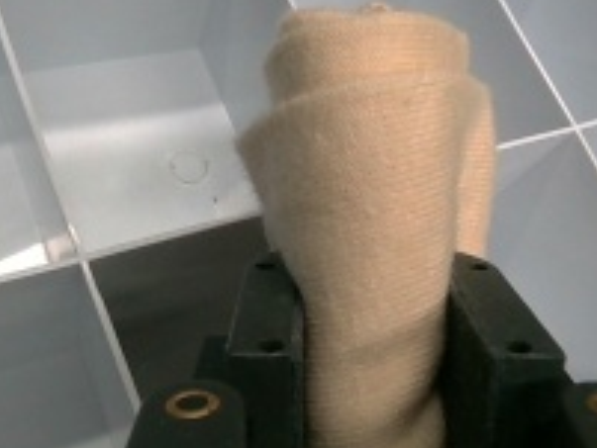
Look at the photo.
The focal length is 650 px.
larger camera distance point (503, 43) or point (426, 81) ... point (503, 43)
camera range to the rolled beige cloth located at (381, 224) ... 8 centimeters
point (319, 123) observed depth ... 8 centimeters
